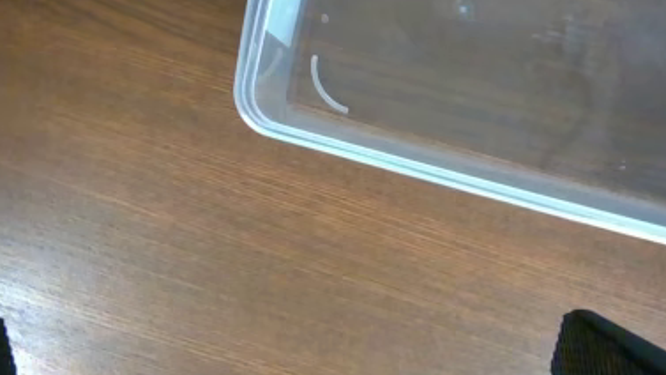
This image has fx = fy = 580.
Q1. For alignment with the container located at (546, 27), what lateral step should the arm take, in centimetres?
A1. Probably 14.7 cm right.

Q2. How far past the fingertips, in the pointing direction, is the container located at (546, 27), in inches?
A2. Something like 9.8 in.

